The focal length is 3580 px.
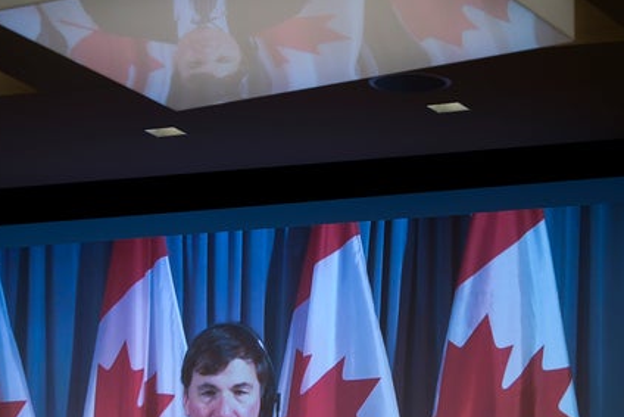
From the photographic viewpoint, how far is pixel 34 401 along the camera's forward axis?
23.4 meters

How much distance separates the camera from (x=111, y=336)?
23250 millimetres

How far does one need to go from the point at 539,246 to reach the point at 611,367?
42.5 inches

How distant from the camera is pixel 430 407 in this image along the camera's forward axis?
21.2 m

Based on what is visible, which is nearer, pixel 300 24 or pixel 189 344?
pixel 300 24

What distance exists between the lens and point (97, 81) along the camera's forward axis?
716 inches

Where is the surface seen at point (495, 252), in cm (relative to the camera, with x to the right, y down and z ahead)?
(108, 26, 2116)

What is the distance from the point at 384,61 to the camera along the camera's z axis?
17320mm

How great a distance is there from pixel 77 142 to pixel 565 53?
5.04 metres

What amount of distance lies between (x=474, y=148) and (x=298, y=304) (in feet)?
5.30

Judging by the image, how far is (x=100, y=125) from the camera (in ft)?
66.8

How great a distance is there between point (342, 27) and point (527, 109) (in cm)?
252

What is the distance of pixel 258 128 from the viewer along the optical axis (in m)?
20.3

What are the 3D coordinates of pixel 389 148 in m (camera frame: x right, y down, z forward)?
(0.46, -0.36, 21.42)

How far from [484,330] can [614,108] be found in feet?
7.65

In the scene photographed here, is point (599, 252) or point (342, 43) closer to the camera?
point (342, 43)

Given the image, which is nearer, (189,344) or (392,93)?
(392,93)

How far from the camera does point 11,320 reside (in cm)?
2379

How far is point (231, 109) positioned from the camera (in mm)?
19335

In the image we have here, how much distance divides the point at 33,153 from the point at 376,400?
2.57 metres

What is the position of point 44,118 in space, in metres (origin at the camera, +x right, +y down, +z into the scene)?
(-1.49, -0.50, 19.92)
